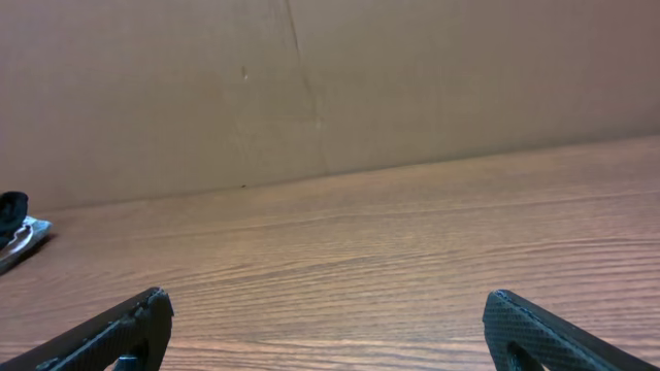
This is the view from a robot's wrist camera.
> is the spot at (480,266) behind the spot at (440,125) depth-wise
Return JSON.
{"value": false}
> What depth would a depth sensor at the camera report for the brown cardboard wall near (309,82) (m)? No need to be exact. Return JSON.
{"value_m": 0.57}
